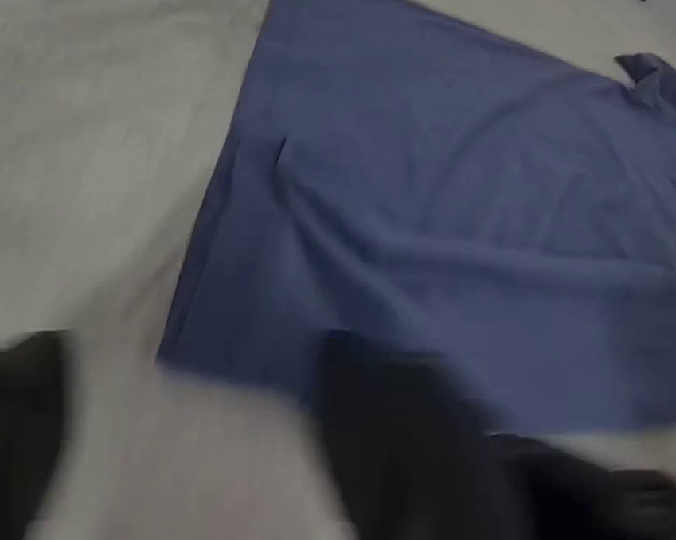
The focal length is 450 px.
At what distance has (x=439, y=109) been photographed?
0.311 metres

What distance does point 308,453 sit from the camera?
0.180m

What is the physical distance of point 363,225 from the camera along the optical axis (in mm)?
235

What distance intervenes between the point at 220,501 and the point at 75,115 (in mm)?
201

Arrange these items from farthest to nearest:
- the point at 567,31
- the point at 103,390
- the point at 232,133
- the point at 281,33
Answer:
the point at 567,31
the point at 281,33
the point at 232,133
the point at 103,390

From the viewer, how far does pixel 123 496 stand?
0.146 meters

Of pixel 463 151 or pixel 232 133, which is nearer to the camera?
pixel 232 133

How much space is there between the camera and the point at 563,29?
1.702ft

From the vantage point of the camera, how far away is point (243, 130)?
0.774ft

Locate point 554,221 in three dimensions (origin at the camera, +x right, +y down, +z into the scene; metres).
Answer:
(0.153, -0.024, 0.305)

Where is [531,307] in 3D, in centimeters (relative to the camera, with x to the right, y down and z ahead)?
(11.3, 2.7, 25.8)

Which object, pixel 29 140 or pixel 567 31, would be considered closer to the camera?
pixel 29 140

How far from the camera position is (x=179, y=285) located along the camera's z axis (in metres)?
0.187

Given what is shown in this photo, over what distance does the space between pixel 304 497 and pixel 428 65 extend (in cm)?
31.0

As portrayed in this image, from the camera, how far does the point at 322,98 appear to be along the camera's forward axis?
0.885 ft

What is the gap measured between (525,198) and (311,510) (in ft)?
0.761

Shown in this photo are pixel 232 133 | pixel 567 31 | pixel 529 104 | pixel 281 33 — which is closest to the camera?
pixel 232 133

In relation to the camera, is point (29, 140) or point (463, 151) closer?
point (29, 140)

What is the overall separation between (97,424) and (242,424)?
5.5 centimetres

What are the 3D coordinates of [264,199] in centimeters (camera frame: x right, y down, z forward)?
(-3.6, -3.5, 22.2)

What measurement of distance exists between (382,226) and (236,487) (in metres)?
0.142

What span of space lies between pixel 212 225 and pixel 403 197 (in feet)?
0.354

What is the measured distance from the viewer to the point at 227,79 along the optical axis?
252 millimetres
